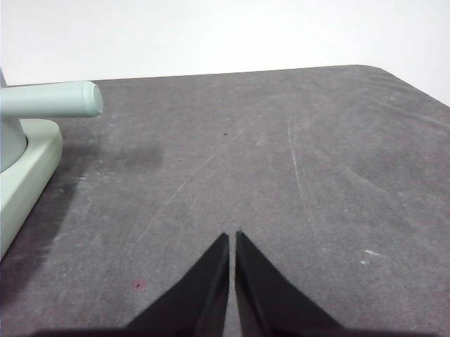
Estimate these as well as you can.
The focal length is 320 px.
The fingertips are 0.116 m off the work surface.
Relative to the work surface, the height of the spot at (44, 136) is 0.055 m.
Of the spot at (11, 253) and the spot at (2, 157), the spot at (11, 253) is lower.
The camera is 0.209 m above the work surface.
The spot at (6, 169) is 0.055 m above the work surface.
